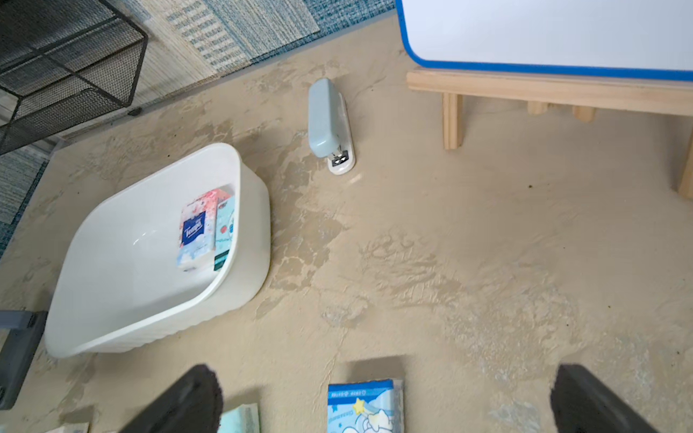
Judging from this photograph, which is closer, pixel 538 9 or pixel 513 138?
pixel 538 9

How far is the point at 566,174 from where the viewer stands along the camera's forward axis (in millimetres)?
275

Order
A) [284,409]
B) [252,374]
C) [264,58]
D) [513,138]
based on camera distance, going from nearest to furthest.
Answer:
[513,138]
[284,409]
[252,374]
[264,58]

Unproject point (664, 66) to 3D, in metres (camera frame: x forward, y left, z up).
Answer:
(0.182, -0.182, 0.079)

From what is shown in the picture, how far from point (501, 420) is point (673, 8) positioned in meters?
0.25

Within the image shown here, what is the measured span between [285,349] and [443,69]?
0.872 feet

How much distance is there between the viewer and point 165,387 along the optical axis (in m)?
0.40

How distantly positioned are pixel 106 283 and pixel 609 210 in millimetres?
539

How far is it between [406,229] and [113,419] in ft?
1.16

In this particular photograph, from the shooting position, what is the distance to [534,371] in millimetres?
243

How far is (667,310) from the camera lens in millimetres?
217

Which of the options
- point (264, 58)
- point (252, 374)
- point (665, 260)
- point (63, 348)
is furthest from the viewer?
point (264, 58)

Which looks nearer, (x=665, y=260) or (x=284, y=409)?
(x=665, y=260)

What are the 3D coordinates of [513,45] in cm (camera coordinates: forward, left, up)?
(22.5, -11.3, 10.8)

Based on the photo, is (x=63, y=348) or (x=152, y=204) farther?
(x=152, y=204)

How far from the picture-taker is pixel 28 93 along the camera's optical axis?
2.239 ft

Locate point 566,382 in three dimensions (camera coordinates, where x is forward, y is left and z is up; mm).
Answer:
(88, -55, -38)

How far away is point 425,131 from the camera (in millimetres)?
358

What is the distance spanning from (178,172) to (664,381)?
1.521 ft

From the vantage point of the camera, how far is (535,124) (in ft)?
0.99

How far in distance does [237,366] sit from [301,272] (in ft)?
0.32

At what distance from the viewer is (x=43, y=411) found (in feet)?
1.57

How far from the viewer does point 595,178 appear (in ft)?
0.86
